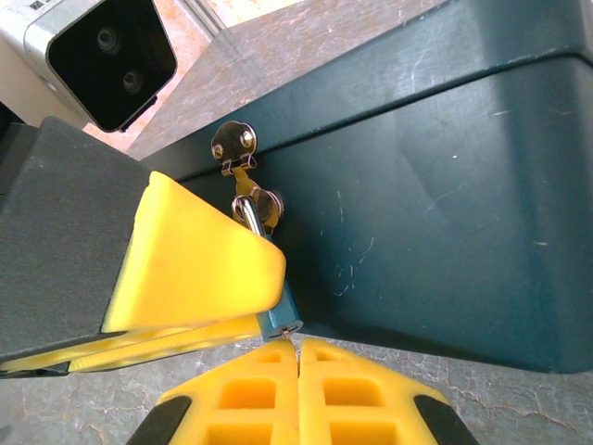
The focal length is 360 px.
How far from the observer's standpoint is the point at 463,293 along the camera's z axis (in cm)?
7.7

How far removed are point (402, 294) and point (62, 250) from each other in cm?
7.6

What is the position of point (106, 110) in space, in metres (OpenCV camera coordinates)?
(-0.070, -0.039, 0.130)

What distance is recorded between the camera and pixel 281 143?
0.101m

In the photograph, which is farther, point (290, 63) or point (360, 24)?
point (290, 63)

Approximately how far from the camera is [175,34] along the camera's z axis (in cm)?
73.5

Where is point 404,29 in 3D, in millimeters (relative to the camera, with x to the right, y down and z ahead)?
(22, -41, 77)

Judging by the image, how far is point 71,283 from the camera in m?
0.073

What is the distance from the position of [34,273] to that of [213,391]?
0.044 meters

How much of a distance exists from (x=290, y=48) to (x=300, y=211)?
0.454m

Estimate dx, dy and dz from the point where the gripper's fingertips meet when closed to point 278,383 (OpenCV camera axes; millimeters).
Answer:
(-5, -4, -24)

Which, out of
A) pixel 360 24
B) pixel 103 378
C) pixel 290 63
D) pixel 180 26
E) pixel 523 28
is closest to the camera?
pixel 523 28

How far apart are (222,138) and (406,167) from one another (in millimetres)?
60

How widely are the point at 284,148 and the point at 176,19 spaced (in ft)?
2.560

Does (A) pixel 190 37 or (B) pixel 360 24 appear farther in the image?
(A) pixel 190 37

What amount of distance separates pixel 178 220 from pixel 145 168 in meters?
0.015

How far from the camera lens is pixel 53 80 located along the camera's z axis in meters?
0.113

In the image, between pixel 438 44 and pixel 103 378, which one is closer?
pixel 438 44

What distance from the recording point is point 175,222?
7.9cm

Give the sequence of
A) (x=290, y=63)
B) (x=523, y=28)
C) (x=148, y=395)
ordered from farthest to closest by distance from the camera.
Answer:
(x=290, y=63) > (x=148, y=395) > (x=523, y=28)

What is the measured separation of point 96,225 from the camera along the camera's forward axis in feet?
0.255

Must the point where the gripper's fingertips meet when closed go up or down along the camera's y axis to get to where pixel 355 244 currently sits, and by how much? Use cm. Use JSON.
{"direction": "up", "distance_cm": 2.9}

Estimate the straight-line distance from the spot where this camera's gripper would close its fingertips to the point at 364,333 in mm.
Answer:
18

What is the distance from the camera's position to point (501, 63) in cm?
6.6

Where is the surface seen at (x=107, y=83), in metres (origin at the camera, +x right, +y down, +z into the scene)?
(-0.067, -0.047, 0.125)

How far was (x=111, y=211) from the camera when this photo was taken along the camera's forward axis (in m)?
0.079

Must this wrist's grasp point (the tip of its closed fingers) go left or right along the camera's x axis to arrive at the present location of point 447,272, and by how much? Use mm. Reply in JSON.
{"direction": "right", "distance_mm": 32}
